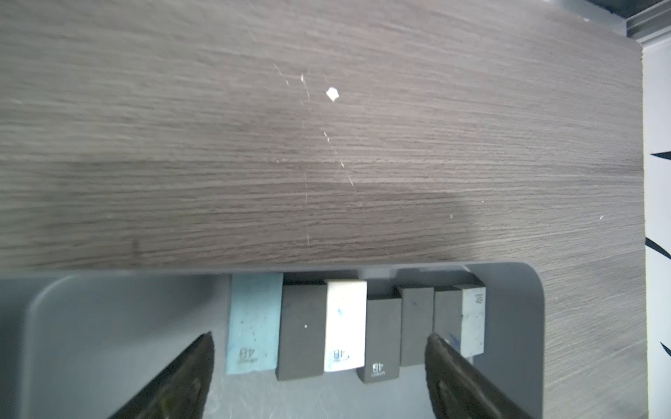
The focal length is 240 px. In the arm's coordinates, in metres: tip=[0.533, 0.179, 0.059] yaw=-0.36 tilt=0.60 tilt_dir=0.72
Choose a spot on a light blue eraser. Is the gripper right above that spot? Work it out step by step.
Light blue eraser: pixel (255, 288)
Going straight down, the gripper lands at: (308, 317)
Offset right in the image ≈ -0.028 m
Offset up in the image ≈ 0.016 m
Image right, in the arm's axes = (cos(yaw), sin(yaw)) = (cos(-0.36), sin(-0.36)) = (0.936, -0.352)
Image up, in the arm's axes = (-sin(yaw), cos(yaw)) = (0.352, 0.936)
Move = offset right * image right + offset up * image up = -0.028 * (0.936, -0.352) + 0.016 * (0.352, 0.936) = (-0.021, 0.025) m
Goal = tip + move = (0.533, 0.179) + (-0.021, 0.025) = (0.512, 0.204) m
Distance to move = sqrt((-0.021)^2 + 0.025^2) = 0.033 m
Lined up (within 0.02 m)? 0.033 >= 0.02, so no
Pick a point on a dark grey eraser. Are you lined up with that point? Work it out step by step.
Dark grey eraser: pixel (304, 299)
Going straight down, the gripper lands at: (308, 317)
Offset right in the image ≈ -0.003 m
Offset up in the image ≈ 0.010 m
Image right, in the arm's axes = (cos(yaw), sin(yaw)) = (cos(-0.36), sin(-0.36)) = (0.936, -0.352)
Image up, in the arm's axes = (-sin(yaw), cos(yaw)) = (0.352, 0.936)
Move = offset right * image right + offset up * image up = -0.003 * (0.936, -0.352) + 0.010 * (0.352, 0.936) = (0.001, 0.010) m
Goal = tip + move = (0.533, 0.179) + (0.001, 0.010) = (0.534, 0.189) m
Distance to move = sqrt(0.001^2 + 0.010^2) = 0.010 m
Lined up (within 0.02 m)? 0.010 < 0.02, so yes
